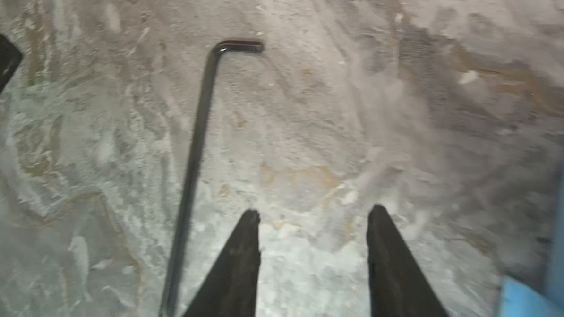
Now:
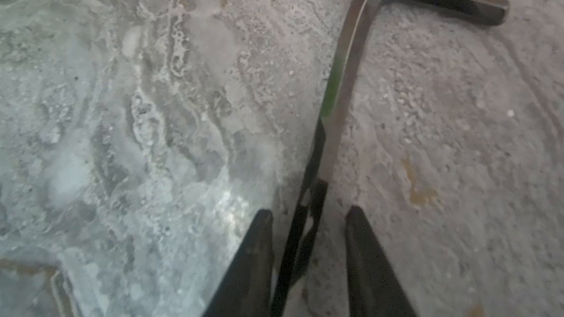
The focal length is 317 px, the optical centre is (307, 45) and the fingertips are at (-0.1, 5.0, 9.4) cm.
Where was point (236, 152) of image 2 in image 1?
[171, 124]
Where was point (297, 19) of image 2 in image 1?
[192, 66]
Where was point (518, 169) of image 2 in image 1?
[275, 105]
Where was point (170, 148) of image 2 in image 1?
[145, 129]
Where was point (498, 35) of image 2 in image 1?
[264, 56]
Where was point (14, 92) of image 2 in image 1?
[80, 122]
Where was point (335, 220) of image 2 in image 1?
[210, 141]
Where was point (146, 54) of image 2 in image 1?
[134, 93]
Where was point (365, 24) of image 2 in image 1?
[216, 62]
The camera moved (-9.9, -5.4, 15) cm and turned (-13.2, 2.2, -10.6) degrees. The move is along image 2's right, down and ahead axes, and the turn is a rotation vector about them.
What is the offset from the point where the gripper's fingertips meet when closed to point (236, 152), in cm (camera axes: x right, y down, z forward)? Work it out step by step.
In image 1: (171, 124)
Lens distortion: small
Corrected for the turn = (171, 124) rotated by (13.2, -2.2, 10.6) degrees = (154, 23)
Disparity in y = 23 - 152 = -129 px
Pixels from centre = 23 - 45 = -22 px
Depth = (focal length × move down - pixels from centre × move ahead) / disparity = (317 × (-5.4) - (-22) × 15) / (-129) = (-1711.8 - (-330)) / (-129) = -1381.8 / (-129) = 10.7 cm
Right of the camera ≈ -2.4 cm
Down from the camera ≈ 3.4 cm
From the fingertips = (right, down, depth) - fingertips = (-2.4, 3.4, 10.7) - (-0.1, 5.0, 9.4) = (-2.3, -1.6, 1.3) cm
Between the fingers? no
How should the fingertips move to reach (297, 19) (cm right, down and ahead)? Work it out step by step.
In image 1: (192, 66)
Lens distortion: small
Corrected for the turn = (192, 66) rotated by (13.2, -2.2, 10.6) degrees = (181, -31)
Disparity in x = 181 - 297 = -116 px
Pixels from centre = 181 - 307 = -126 px
Depth = (focal length × move right - pixels from centre × move ahead) / disparity = (317 × (-9.9) - (-126) × 15) / (-116) = (-3138.3 - (-1890)) / (-116) = -1248.3 / (-116) = 10.8 cm
Right of the camera = (x - centre x) × depth / focal length = (297 - 307) × 10.8 / 317 = -0.3 cm
Down from the camera = (y - centre y) × depth / focal length = (19 - 45) × 10.8 / 317 = -0.9 cm
From the fingertips = (right, down, depth) - fingertips = (-0.3, -0.9, 10.8) - (-0.1, 5.0, 9.4) = (-0.2, -5.9, 1.4) cm
Between the fingers? no
